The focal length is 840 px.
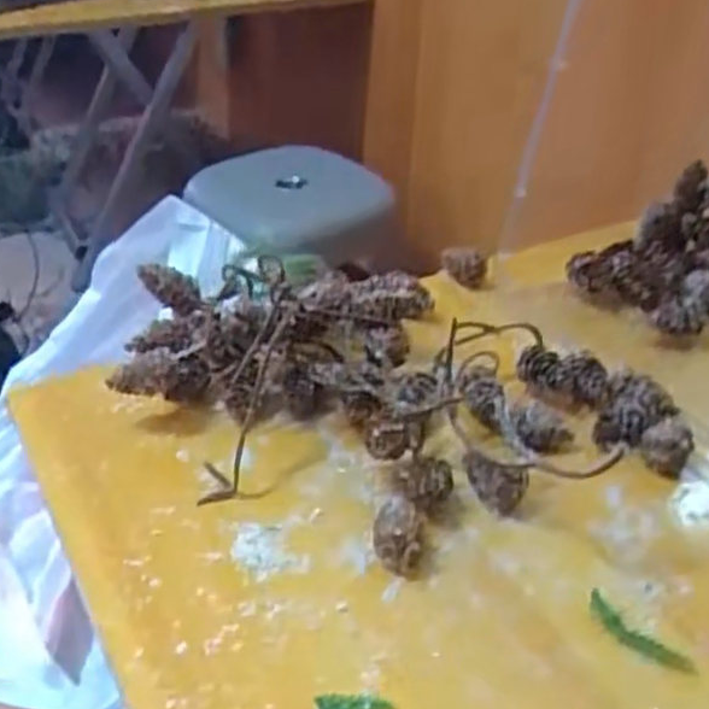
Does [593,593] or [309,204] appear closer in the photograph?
[593,593]

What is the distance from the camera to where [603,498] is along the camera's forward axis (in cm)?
41.8

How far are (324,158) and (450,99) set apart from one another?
0.20 meters

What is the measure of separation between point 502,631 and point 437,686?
0.04 metres

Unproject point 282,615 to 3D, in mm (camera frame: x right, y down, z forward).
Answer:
(-31, 112, 356)

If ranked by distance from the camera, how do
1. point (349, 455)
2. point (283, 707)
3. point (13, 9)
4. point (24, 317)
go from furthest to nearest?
point (24, 317), point (13, 9), point (349, 455), point (283, 707)

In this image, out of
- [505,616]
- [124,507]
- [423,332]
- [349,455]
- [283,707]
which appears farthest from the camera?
[423,332]

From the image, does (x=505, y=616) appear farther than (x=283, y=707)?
Yes

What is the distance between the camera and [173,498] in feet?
1.32

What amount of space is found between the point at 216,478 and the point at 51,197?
59.50 inches

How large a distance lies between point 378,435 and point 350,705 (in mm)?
124

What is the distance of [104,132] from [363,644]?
2120mm

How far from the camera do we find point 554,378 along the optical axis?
46.8 cm

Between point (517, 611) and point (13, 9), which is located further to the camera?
point (13, 9)

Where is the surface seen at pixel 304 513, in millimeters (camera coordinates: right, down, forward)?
(-24, 77, 403)

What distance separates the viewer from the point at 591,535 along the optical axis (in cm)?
40.0

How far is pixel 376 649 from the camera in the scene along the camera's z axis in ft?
1.13

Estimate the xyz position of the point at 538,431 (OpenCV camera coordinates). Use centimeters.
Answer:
(9.4, 4.0, 43.8)

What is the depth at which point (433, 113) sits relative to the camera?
3.863ft

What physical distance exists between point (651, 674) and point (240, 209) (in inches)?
39.93

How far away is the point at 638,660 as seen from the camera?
0.34 meters

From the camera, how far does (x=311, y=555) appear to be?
383 millimetres

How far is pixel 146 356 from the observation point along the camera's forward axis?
0.43m
